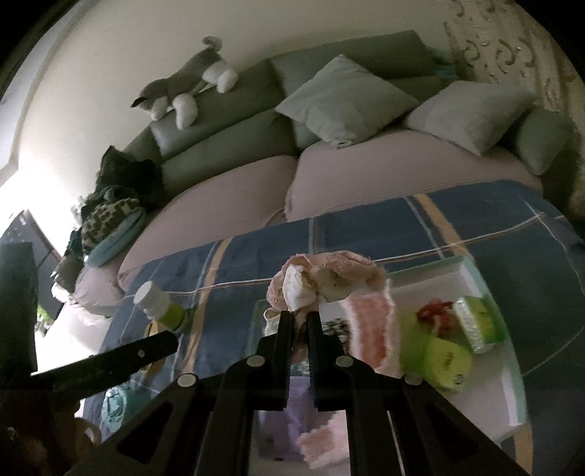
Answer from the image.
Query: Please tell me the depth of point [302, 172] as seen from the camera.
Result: Around 0.676 m
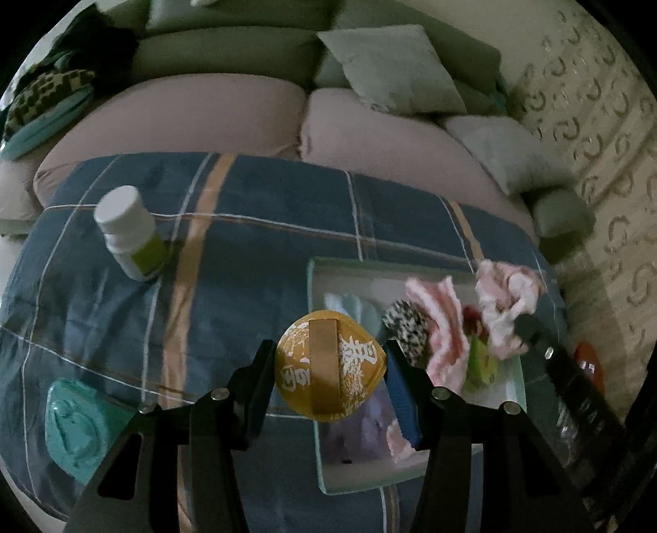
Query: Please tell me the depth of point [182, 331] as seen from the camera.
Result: Around 0.219 m
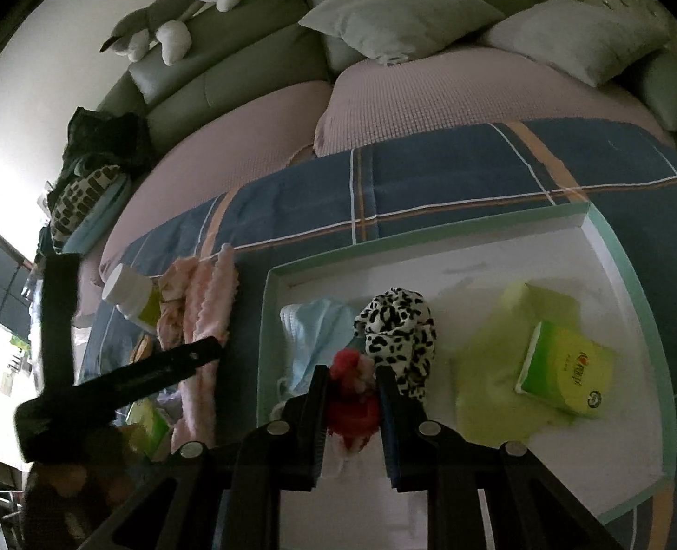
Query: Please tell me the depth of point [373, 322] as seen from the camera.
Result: Around 0.169 m
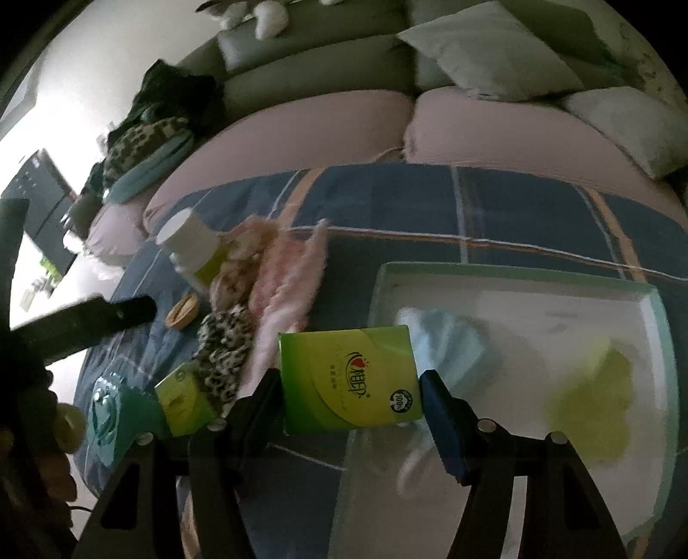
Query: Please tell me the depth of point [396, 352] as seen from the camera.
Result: Around 0.115 m
